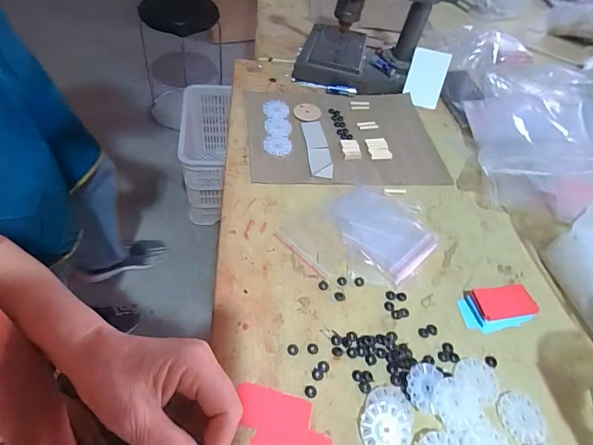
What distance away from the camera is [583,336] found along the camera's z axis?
1.254ft

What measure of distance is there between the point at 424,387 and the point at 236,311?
0.18 meters

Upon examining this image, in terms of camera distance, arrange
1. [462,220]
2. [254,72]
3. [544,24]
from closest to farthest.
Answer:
[462,220] < [254,72] < [544,24]

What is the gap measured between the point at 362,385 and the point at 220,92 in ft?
4.07

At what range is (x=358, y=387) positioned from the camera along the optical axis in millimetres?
311

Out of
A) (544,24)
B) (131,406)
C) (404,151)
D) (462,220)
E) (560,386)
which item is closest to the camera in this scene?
(131,406)

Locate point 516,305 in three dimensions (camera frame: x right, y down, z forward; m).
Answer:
(0.226, 0.086, 0.375)

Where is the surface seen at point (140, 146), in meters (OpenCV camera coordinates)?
(-0.694, -0.336, 1.499)

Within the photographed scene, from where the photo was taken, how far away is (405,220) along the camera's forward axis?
0.44m

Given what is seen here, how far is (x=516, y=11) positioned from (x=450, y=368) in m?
0.98

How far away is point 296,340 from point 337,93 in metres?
0.42

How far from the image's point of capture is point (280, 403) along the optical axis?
29.2cm

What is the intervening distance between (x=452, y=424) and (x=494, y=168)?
302 millimetres

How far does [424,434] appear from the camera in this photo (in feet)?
0.95

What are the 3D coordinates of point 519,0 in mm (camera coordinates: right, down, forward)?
(560, -560, 919)

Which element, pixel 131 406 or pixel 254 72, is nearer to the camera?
pixel 131 406

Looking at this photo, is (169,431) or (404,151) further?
(404,151)

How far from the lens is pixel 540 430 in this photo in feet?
1.03

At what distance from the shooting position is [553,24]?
0.89m

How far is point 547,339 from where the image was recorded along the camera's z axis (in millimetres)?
374

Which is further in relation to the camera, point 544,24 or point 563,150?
point 544,24

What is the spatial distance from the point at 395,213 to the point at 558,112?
296 millimetres

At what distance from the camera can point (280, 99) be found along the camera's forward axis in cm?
55.4
